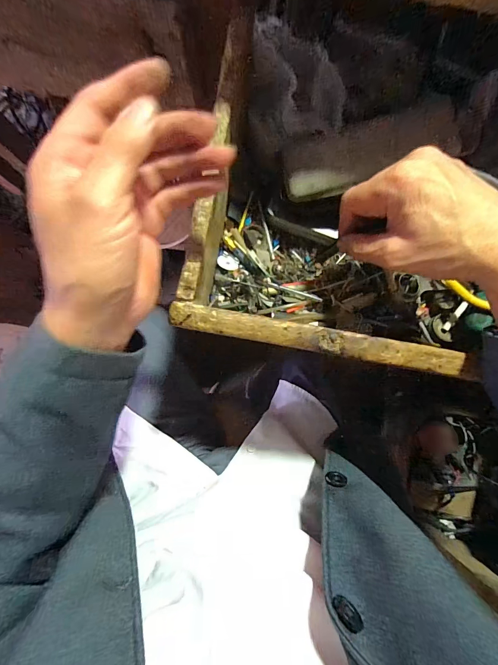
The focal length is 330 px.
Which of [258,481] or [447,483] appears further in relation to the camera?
[447,483]

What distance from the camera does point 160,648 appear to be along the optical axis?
0.676 ft

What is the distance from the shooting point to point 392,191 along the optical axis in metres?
0.228

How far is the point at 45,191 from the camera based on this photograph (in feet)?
0.555

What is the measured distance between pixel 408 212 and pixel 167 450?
37.2 centimetres

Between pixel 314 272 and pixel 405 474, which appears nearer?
pixel 314 272

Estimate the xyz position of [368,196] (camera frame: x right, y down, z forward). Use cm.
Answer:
(8.7, -10.0, 24.5)

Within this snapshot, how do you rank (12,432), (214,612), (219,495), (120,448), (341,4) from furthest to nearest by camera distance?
1. (120,448)
2. (219,495)
3. (341,4)
4. (214,612)
5. (12,432)

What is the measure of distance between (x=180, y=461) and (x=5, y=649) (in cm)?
23.7

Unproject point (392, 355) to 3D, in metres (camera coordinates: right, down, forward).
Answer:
(0.112, 0.018, 0.260)

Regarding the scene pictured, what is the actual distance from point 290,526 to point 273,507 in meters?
0.035

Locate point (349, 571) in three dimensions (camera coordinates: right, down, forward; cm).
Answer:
(7.3, 17.4, 24.3)

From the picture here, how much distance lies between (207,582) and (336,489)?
13.7cm

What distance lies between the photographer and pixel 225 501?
0.386 meters

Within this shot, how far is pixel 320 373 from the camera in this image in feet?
2.568

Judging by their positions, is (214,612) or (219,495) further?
(219,495)

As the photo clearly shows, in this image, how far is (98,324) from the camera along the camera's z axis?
189 mm

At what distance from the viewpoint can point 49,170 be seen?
6.76 inches

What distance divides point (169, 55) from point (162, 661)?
1.518 feet

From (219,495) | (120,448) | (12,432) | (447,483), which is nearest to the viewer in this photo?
(12,432)

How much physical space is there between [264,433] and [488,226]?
1.078ft

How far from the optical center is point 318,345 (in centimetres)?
25.9

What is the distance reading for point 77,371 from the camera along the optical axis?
7.75 inches
